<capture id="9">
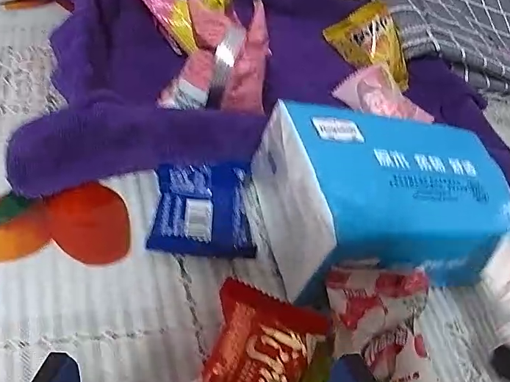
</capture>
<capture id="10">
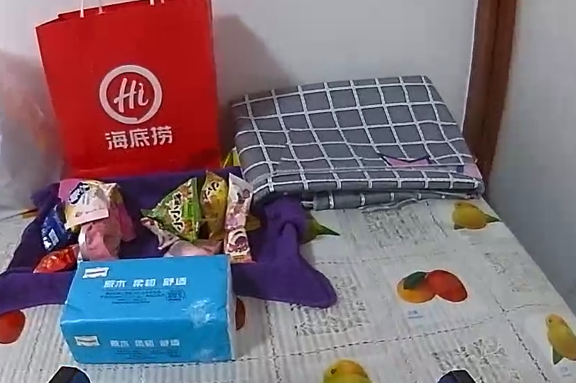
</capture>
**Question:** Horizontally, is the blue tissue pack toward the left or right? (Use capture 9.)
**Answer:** right

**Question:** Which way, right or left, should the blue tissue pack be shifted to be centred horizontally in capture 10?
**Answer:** right

